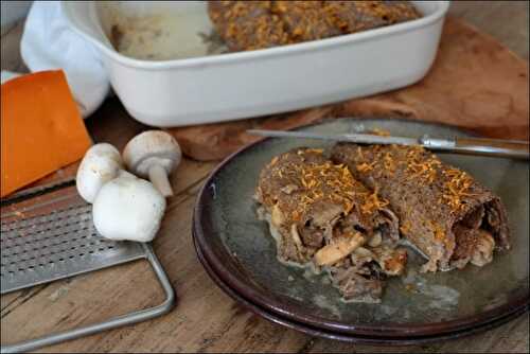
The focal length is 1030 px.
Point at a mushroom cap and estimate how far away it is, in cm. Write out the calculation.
Location: (128, 209)
Edge pixels: (92, 210), (164, 209)
Span in the image = √((164 − 92)² + (210 − 209)²) = 72 px
Real span ≈ 4.3 cm
Distance from the camera = focal length × real span ÷ span in the image = 1030 × 4.3 ÷ 72 = 61.5 cm
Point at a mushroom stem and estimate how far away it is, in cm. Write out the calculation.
Location: (160, 180)
Edge pixels: (153, 165), (169, 196)
Span in the image = √((169 − 153)² + (196 − 165)²) = 35 px
Real span ≈ 2.2 cm
Distance from the camera = focal length × real span ÷ span in the image = 1030 × 2.2 ÷ 35 = 64.7 cm
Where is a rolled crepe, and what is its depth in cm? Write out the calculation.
Location: (431, 202)
Edge pixels: (340, 143), (508, 247)
Span in the image = √((508 − 340)² + (247 − 143)²) = 198 px
Real span ≈ 11.3 cm
Distance from the camera = focal length × real span ÷ span in the image = 1030 × 11.3 ÷ 198 = 58.8 cm
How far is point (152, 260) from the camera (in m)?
0.619
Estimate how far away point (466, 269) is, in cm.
58.5
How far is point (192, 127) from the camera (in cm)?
71.8
